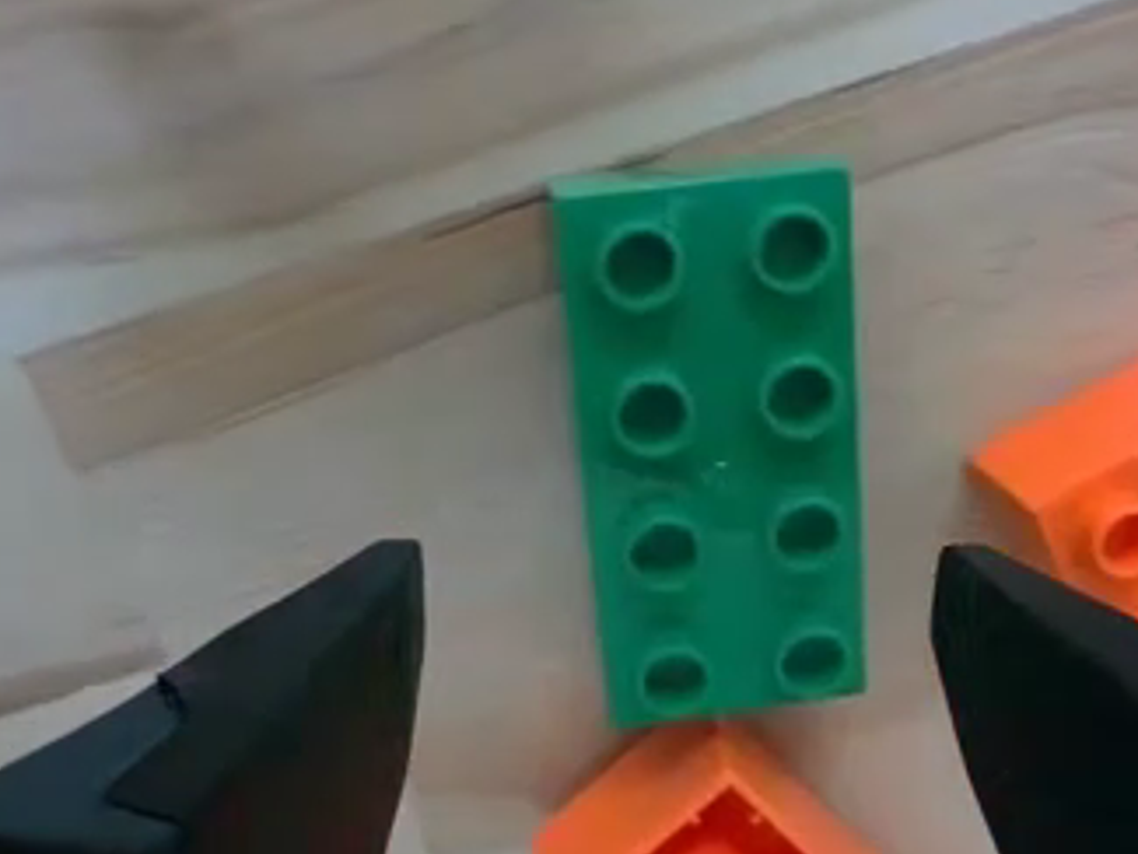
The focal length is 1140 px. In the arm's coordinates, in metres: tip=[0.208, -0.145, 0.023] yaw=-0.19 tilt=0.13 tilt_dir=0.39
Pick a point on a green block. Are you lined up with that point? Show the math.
Green block: pixel (719, 435)
Where the gripper would land: (663, 513)
Offset right in the picture ≈ 0.006 m
Offset up in the picture ≈ 0.009 m
Picture right, in the arm's axes = (cos(yaw), sin(yaw)) = (cos(-0.19), sin(-0.19)) = (0.982, -0.189)
Picture up, in the arm's axes = (-sin(yaw), cos(yaw)) = (0.189, 0.982)
Move = offset right × picture right + offset up × picture up = 0.006 × (0.982, -0.189) + 0.009 × (0.189, 0.982) = (0.008, 0.008) m
Target = tip + move = (0.208, -0.145) + (0.008, 0.008) = (0.216, -0.137) m
Distance to move = √(0.008² + 0.008²) = 0.011 m
Lined up (within 0.02 m)? 0.011 < 0.02, so yes
